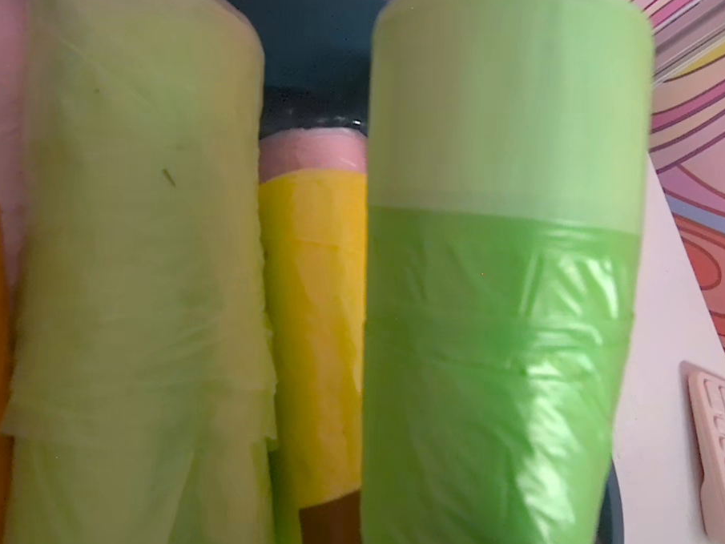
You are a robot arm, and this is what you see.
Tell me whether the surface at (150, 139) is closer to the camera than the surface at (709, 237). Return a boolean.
True
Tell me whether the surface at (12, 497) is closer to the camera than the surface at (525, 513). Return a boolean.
False
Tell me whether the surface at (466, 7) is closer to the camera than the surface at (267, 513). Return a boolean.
True
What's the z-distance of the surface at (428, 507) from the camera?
6.9 centimeters
